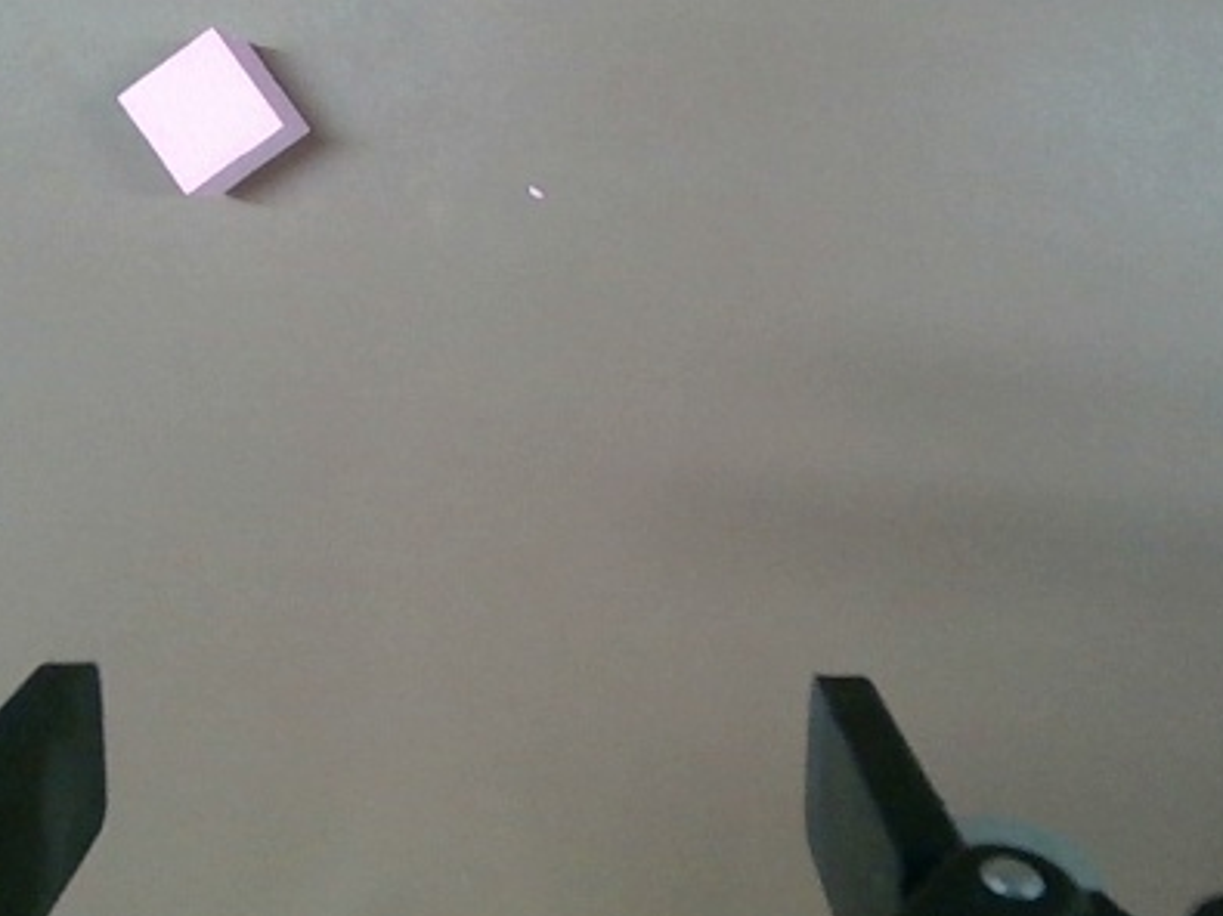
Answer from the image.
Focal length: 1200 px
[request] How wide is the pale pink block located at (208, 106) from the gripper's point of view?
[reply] About 66 millimetres across.
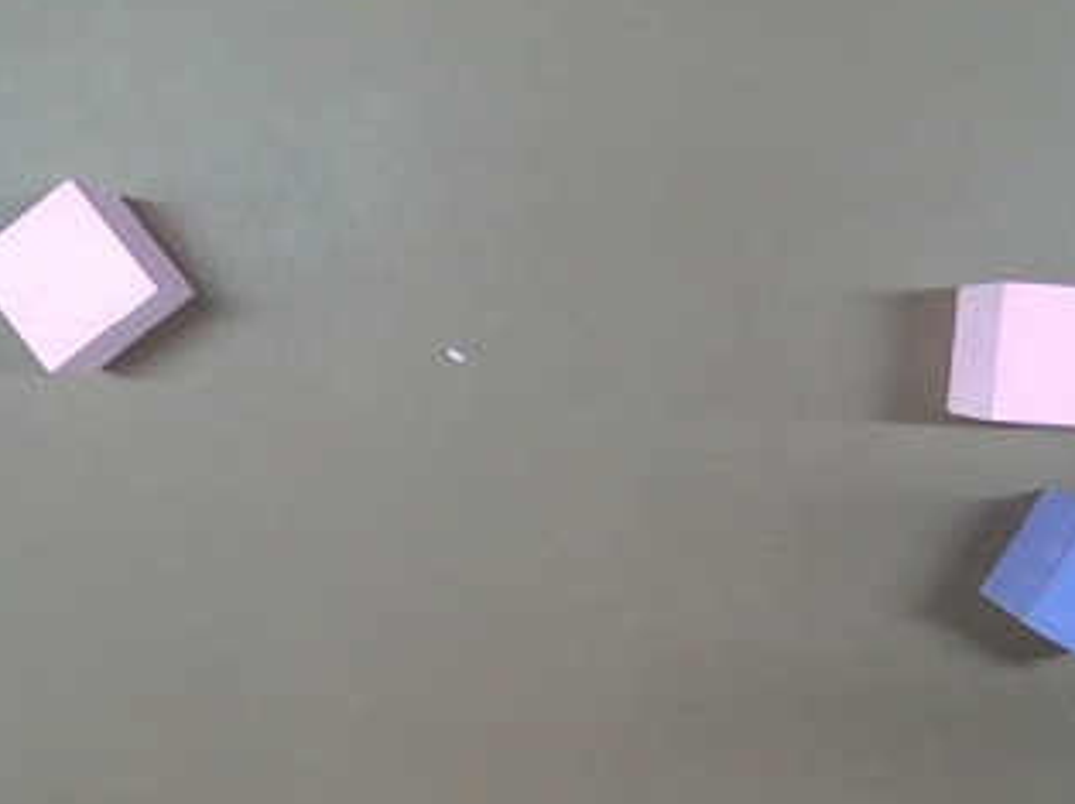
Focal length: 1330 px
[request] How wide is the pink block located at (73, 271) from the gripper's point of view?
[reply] About 70 millimetres across.
